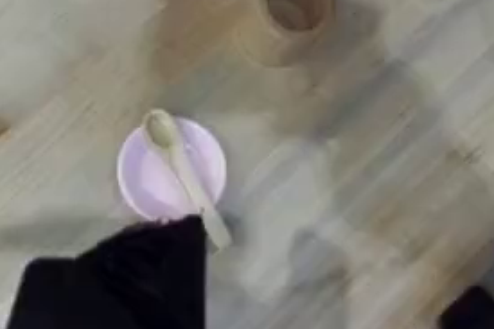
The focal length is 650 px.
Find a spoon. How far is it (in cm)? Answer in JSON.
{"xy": [162, 132], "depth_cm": 47.0}
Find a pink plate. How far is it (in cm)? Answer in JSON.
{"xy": [153, 195], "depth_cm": 47.3}
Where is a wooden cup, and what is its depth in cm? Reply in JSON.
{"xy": [290, 17], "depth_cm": 49.1}
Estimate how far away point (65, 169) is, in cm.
47.0
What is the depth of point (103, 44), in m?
0.486
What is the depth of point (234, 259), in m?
0.482
